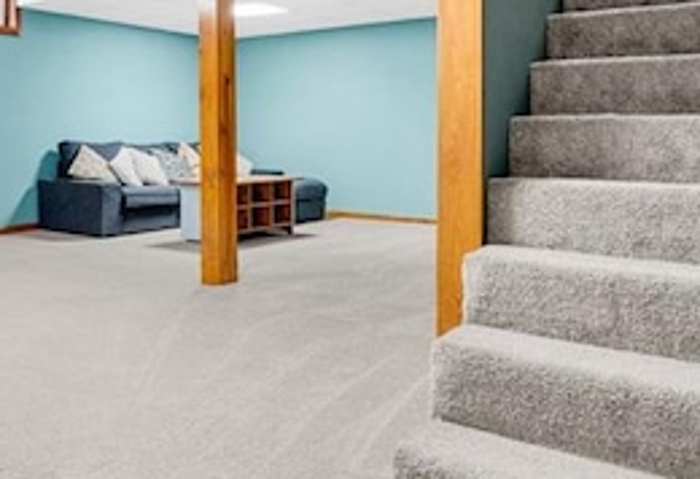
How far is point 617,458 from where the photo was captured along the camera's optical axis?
1.94m

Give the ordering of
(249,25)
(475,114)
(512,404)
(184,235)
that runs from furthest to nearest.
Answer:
(249,25) > (184,235) > (475,114) > (512,404)

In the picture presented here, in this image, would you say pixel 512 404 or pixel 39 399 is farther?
pixel 39 399

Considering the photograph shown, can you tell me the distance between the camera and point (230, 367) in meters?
3.35

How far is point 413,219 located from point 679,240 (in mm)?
6927

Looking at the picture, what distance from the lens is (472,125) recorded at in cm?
243

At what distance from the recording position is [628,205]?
2344mm

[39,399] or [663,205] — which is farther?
[39,399]

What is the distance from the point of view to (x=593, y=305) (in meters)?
2.17

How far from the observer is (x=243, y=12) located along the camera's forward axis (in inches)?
322

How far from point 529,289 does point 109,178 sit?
6322 millimetres

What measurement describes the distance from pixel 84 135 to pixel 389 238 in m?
3.53

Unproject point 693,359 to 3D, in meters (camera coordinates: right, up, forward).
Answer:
(0.78, -0.26, 2.06)

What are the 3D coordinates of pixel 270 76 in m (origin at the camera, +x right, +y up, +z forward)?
(-1.06, 2.13, 10.15)

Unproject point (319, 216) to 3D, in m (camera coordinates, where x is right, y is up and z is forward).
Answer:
(-0.40, 0.29, 9.18)

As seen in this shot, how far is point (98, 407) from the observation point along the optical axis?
9.16 ft

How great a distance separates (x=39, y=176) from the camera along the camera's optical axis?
7854mm

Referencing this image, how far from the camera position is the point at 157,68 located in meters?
9.40

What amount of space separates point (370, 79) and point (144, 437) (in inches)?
289

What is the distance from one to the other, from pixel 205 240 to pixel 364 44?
196 inches

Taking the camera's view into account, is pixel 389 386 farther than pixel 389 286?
No

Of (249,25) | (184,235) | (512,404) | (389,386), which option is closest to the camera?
(512,404)

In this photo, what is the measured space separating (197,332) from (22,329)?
0.87 m
